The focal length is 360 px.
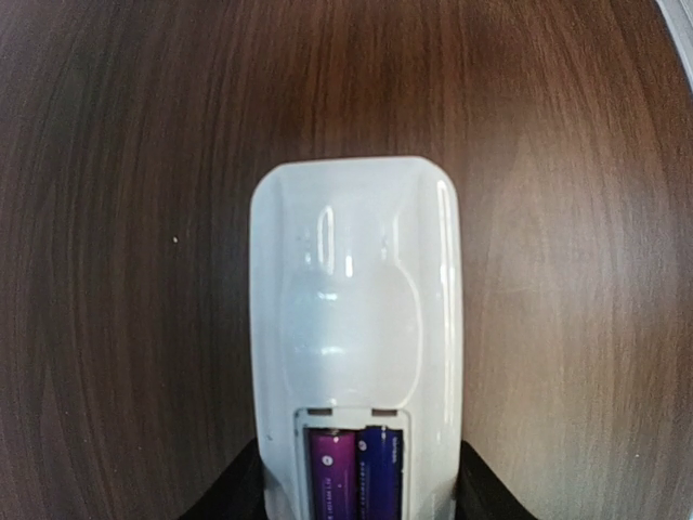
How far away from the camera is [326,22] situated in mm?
109

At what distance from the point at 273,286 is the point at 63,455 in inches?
5.61

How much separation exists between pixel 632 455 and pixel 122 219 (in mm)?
195

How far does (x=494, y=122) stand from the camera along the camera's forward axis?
0.326ft

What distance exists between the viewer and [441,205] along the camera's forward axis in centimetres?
8.0

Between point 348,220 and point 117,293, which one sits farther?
point 117,293

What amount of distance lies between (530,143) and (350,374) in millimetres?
84

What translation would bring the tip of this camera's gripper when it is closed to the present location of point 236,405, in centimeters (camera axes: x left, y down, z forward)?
(3.8, -1.1, 1.1)

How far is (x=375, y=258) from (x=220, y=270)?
54 mm

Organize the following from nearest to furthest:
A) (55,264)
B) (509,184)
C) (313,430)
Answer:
(313,430)
(509,184)
(55,264)

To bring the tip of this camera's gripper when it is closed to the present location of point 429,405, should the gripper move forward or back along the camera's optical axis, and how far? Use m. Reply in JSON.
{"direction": "back", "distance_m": 0.018}

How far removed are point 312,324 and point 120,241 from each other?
0.286 feet

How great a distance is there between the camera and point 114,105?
11.9 centimetres

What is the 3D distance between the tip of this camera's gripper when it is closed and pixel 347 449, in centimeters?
2.3

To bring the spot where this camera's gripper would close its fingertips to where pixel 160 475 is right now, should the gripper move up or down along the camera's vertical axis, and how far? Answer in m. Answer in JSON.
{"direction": "down", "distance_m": 0.021}

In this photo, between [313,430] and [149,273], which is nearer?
[313,430]

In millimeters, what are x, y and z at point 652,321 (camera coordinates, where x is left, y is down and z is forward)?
(-94, 16, 88)

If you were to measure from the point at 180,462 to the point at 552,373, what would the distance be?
0.407ft

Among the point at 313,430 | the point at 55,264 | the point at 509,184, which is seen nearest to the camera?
the point at 313,430

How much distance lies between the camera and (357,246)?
78 mm

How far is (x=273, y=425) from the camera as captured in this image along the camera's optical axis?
7.7 cm

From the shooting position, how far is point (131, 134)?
11.6 centimetres

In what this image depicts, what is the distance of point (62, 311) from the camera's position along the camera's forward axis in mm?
116

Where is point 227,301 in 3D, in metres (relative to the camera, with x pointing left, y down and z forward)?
(0.039, 0.009, 0.106)

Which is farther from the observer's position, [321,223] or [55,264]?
[55,264]

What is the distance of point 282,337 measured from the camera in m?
0.08

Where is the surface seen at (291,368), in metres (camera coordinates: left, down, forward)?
(0.014, 0.021, 0.077)
